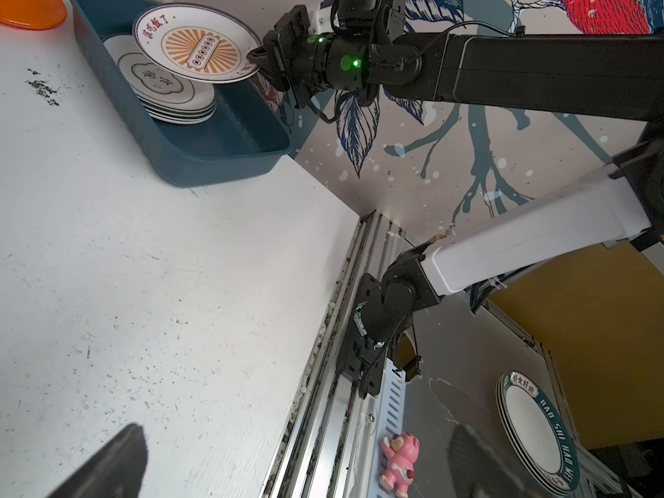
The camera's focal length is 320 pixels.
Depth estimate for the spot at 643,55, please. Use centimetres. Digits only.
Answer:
26.1
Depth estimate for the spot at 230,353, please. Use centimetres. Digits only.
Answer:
35.5
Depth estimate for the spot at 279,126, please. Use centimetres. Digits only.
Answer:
56.6
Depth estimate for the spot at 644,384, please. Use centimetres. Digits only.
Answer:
91.0
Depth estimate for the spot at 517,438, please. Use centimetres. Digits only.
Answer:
54.1
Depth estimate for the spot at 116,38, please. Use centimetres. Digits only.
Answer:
48.3
